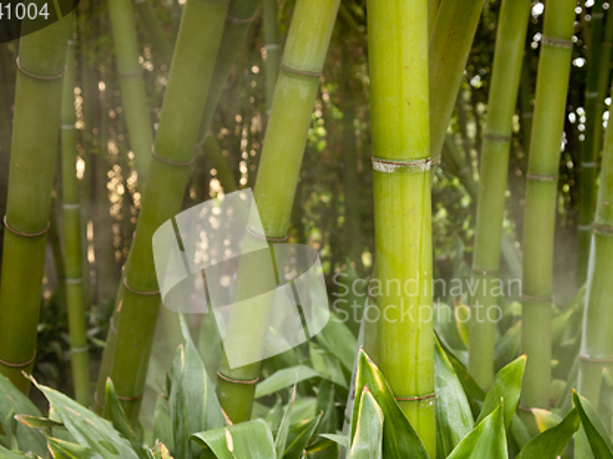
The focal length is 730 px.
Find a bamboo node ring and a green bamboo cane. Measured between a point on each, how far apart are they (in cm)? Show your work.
Bamboo node ring: pixel (403, 164), depth ≈ 103.5 cm
Green bamboo cane: pixel (30, 199), depth ≈ 156.2 cm
Gap in the image plane ≈ 74.5 cm
Depth gap = 156.2 - 103.5 = 52.7 cm
Distance = √(gap in the image plane² + depth gap²) = √(74.5² + 52.7²) = 91.3 cm
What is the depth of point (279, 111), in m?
1.261
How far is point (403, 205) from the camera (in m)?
1.043
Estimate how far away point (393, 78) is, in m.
1.027
